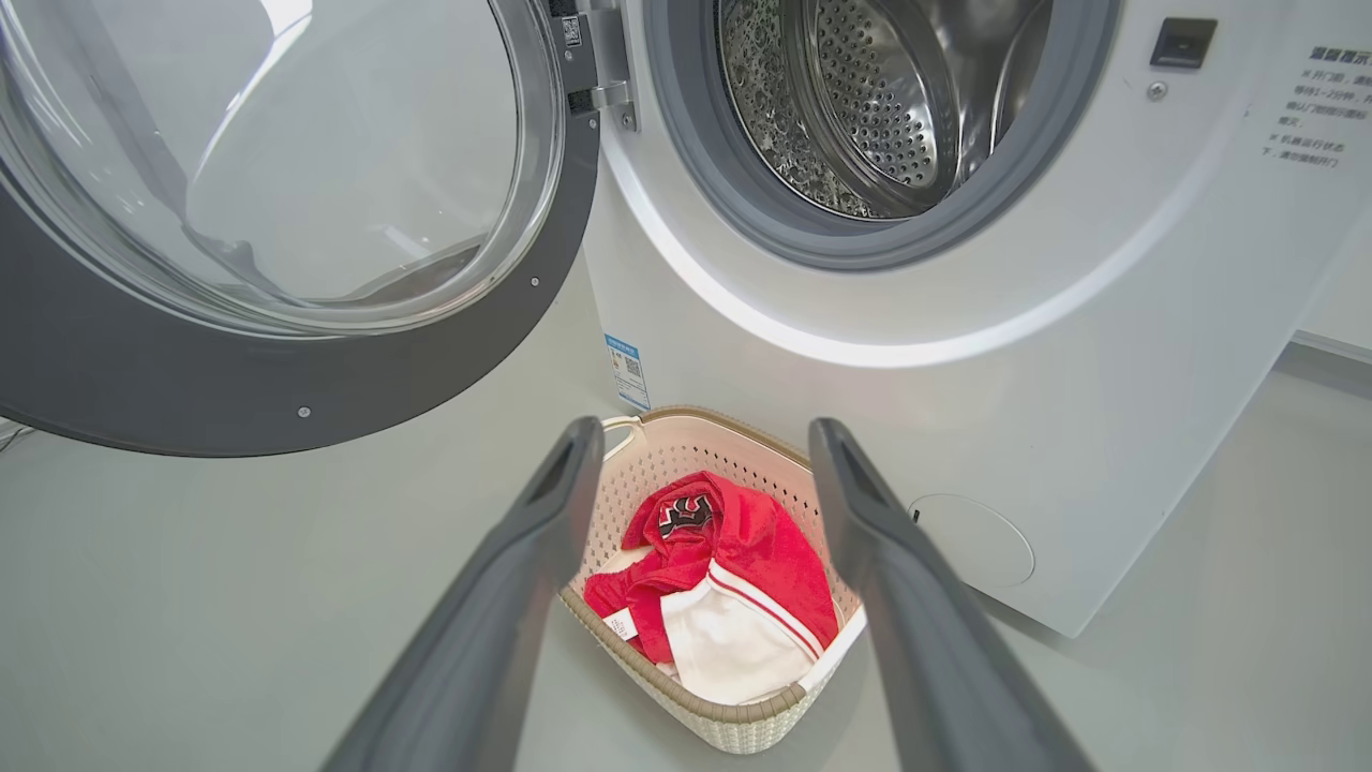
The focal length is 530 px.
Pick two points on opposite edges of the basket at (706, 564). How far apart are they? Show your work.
True span ≈ 24.2 cm
Opposite edges: (629, 674), (789, 449)
Apparent span = sqrt((789 - 629)^2 + (674 - 449)^2) = 276 px
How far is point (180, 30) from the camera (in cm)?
27.6
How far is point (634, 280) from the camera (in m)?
0.584
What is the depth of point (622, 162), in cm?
51.4
